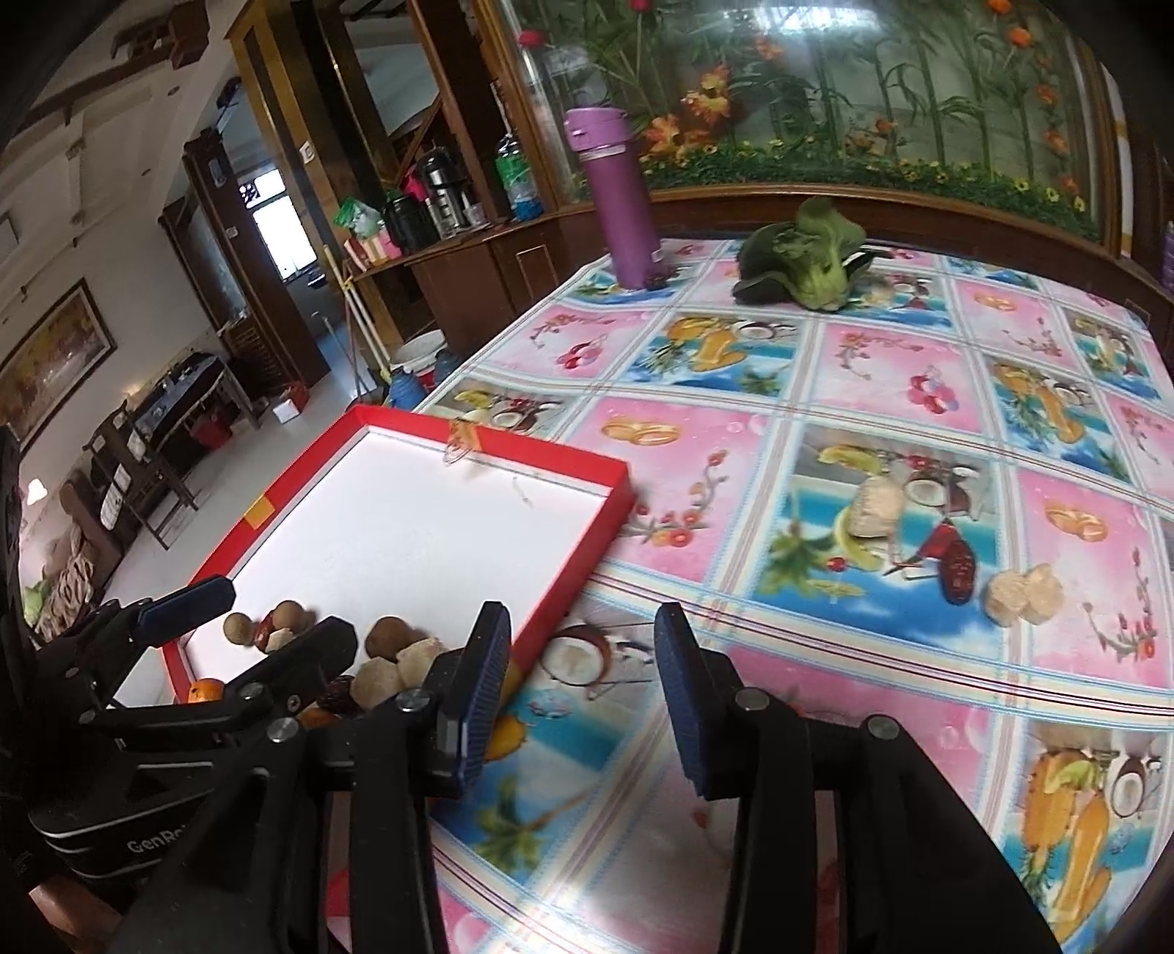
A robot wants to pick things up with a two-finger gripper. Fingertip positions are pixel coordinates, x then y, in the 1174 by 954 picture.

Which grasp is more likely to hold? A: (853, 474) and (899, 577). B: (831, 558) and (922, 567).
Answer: A

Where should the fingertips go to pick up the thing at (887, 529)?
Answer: [[828, 519], [914, 527]]

